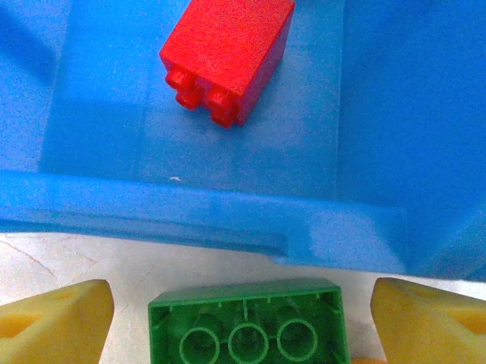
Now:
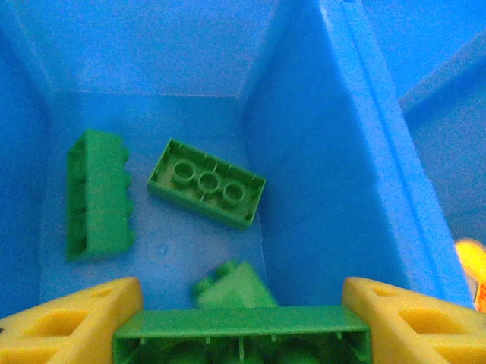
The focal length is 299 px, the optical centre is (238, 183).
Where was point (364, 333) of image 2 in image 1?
on the gripper
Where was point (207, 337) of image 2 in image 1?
on the gripper
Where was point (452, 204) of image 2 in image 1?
out of view
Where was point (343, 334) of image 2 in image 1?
on the gripper
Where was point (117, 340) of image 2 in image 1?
on the gripper
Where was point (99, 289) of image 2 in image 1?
on the gripper
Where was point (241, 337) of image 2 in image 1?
on the gripper
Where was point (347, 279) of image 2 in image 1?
on the gripper
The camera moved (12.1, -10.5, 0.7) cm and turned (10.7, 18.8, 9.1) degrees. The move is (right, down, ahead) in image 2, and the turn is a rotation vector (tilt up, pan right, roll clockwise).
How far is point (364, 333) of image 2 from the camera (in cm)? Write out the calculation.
Match in image 1: it moves with the camera, so can't triangulate
Estimated depth ≈ 7.6 cm
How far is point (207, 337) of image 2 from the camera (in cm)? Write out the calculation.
Match in image 1: it moves with the camera, so can't triangulate
Estimated depth ≈ 6.9 cm
